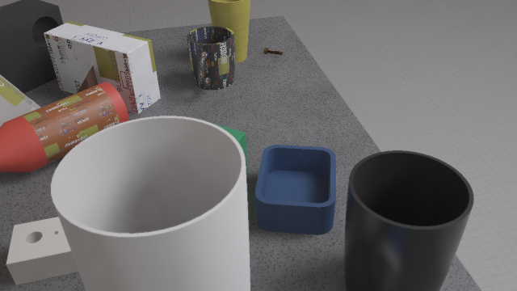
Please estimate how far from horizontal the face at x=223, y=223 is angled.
90°
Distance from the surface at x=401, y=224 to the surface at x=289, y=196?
215 millimetres
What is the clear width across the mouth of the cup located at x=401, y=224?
91 millimetres
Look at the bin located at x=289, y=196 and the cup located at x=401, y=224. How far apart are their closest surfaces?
40 millimetres
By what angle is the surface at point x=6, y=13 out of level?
0°
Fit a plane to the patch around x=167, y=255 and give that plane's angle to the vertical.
0°
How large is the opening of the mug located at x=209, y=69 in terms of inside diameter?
66 millimetres
